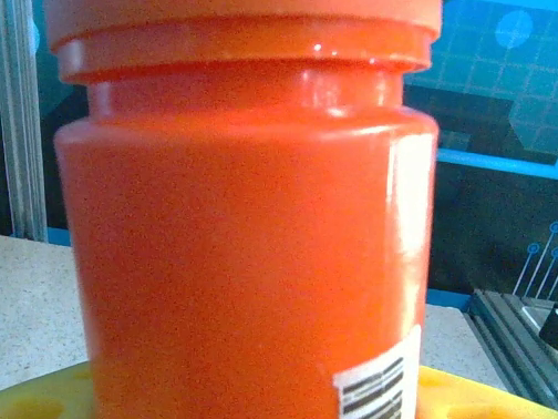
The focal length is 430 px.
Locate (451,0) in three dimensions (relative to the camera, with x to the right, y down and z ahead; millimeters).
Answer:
(215, -261, 558)

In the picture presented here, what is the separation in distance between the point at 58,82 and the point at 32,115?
6.3cm

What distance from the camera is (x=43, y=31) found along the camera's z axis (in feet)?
1.919

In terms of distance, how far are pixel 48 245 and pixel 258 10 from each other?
0.685 metres

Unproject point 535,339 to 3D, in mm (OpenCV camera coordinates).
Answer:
(351, 179, 603)

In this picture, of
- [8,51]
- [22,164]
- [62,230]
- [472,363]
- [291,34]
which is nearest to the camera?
[291,34]

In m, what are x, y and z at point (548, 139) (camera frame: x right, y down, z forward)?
(0.371, -0.097, 0.617)

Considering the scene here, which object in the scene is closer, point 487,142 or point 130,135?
point 130,135

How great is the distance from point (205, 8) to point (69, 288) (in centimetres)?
57.8

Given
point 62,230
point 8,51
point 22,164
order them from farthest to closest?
point 62,230, point 22,164, point 8,51

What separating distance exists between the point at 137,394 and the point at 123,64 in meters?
0.038

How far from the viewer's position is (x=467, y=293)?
704 mm

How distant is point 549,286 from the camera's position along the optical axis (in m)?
0.694

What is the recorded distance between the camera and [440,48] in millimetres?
579

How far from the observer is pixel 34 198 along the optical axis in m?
0.658

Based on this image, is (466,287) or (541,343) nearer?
(541,343)

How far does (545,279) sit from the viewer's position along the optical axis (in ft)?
2.263

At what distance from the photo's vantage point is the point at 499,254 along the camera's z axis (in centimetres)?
67.7

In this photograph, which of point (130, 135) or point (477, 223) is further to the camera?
point (477, 223)

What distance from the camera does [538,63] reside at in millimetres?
583

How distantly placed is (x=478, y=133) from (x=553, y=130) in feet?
0.322

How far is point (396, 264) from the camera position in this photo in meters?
0.052

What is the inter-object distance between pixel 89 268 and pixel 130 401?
17 mm
